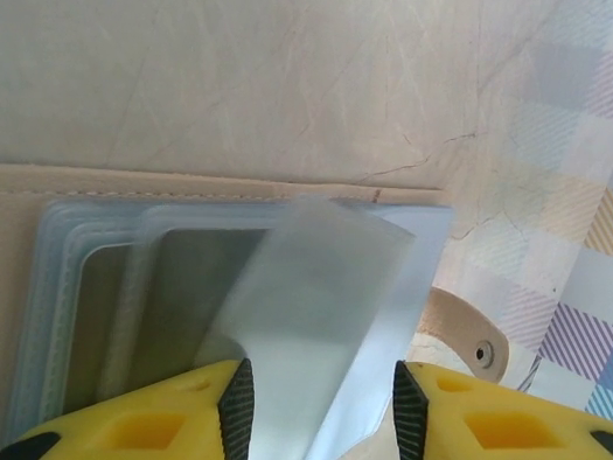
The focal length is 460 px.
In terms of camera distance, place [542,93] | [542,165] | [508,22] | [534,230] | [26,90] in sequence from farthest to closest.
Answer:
[534,230] → [542,165] → [542,93] → [508,22] → [26,90]

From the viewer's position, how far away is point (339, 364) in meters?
0.136

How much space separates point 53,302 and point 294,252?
0.167 feet

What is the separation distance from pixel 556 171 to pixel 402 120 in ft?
0.749

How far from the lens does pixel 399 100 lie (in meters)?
0.127

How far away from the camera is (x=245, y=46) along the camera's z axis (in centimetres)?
8.2

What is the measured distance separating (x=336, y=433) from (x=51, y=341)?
0.110 m

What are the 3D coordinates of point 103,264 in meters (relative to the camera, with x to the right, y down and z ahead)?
(-0.032, 0.005, 0.072)

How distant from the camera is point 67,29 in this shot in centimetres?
6.0

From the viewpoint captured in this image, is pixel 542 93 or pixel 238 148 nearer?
pixel 238 148

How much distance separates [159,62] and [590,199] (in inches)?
20.42

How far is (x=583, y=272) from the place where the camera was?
2.073ft

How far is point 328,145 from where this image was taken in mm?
110

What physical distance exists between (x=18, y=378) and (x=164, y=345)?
23mm

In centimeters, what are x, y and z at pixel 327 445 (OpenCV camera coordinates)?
(0.7, 7.1, 15.2)

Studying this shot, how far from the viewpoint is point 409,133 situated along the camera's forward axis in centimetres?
13.7

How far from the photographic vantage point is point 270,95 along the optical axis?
90 millimetres

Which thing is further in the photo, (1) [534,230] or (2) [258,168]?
(1) [534,230]

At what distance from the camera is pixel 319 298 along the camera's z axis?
0.119m

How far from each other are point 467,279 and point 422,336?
45 mm

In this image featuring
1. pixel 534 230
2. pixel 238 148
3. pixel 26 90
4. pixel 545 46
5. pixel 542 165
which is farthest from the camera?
pixel 534 230

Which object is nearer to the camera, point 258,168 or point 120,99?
point 120,99

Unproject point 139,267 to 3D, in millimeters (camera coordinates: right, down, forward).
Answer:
(-28, 6, 77)
